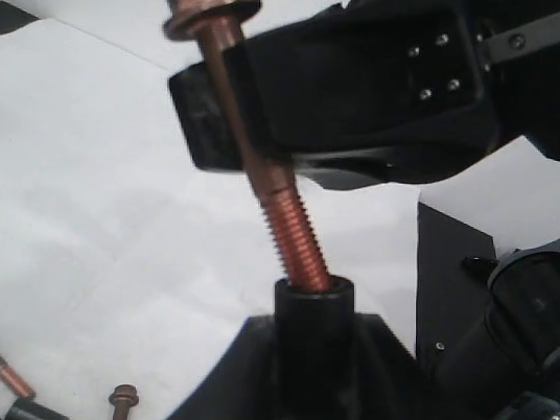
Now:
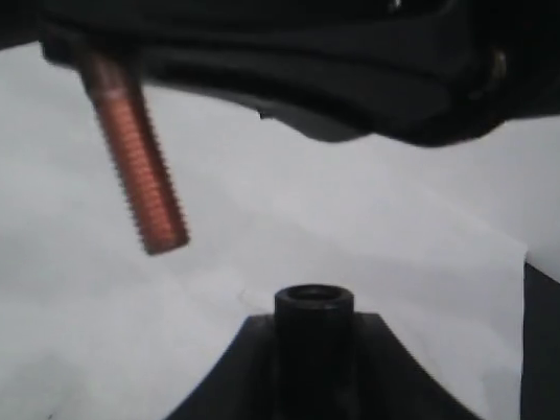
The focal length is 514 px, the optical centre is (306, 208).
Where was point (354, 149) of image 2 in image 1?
hidden
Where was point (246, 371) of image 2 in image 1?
on the gripper
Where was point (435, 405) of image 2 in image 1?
on the gripper
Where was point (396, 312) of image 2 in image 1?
hidden
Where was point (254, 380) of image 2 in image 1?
on the gripper
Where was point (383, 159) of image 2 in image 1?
hidden
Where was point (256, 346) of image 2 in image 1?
on the gripper
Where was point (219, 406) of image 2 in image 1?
on the gripper
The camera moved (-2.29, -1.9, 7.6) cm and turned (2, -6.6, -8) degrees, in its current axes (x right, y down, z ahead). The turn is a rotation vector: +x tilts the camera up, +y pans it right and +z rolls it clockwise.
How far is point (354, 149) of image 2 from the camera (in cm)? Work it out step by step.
In image 1: hidden, so can't triangulate
Depth by eye ≈ 63.2 cm
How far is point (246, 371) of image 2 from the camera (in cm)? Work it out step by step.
In image 1: it moves with the camera, so can't triangulate
Depth by eye ≈ 8.9 cm
